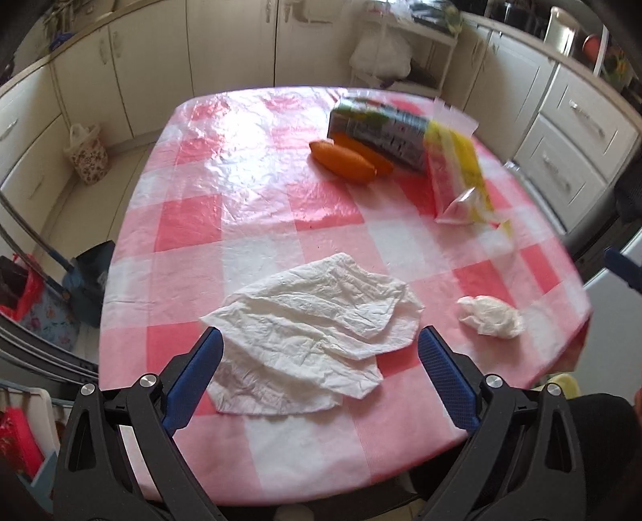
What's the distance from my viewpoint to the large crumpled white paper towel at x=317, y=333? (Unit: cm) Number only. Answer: 13.3
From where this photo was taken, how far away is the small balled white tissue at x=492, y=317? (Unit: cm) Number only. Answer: 13.5
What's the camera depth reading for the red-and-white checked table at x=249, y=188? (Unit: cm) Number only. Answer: 20.0
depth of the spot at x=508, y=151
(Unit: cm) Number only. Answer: 62.7
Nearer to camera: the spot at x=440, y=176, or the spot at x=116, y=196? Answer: spot at x=440, y=176
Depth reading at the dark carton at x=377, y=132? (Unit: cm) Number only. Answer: 22.0
